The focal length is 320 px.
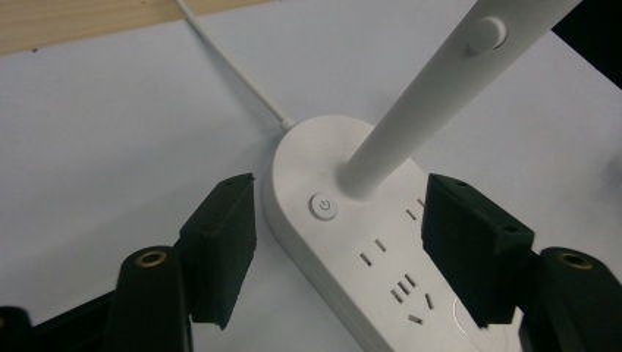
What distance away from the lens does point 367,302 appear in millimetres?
159

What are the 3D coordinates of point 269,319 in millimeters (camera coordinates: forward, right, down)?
(169, -22, 76)

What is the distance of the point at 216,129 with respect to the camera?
21.1 cm

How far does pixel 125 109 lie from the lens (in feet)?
0.650

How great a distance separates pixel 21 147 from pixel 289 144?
0.145 m

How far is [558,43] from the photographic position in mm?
437

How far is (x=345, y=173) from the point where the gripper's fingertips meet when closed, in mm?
65

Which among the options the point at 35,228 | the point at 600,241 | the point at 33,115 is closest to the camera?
the point at 35,228

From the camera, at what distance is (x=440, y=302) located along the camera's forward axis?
171mm

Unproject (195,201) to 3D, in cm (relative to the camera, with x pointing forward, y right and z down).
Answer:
(18.5, -6.7, 1.5)

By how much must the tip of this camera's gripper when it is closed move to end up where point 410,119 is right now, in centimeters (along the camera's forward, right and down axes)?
(1.5, 3.0, -3.0)

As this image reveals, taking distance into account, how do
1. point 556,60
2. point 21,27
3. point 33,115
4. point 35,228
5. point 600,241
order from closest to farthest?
point 35,228, point 33,115, point 21,27, point 600,241, point 556,60

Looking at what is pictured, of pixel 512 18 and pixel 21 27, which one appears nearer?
pixel 512 18

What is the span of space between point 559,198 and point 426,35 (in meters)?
0.209

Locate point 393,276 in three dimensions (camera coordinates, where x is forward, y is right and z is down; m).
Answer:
(0.170, 0.044, 0.053)

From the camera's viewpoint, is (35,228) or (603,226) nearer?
(35,228)

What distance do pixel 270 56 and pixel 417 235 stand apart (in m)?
0.178

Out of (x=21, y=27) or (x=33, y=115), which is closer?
(x=33, y=115)

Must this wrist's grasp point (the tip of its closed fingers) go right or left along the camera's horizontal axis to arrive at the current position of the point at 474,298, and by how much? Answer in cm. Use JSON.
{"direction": "right", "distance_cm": 3.1}

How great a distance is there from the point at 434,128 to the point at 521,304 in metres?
0.076

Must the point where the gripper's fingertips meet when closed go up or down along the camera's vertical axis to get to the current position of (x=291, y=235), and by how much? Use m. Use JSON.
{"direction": "down", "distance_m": 0.024}

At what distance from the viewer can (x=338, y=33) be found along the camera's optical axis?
11.79 inches

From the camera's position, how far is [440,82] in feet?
0.368

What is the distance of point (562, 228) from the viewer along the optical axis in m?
0.273

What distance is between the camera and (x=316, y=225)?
16.9 cm

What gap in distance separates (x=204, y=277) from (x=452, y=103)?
0.101 metres

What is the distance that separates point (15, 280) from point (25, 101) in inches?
4.03
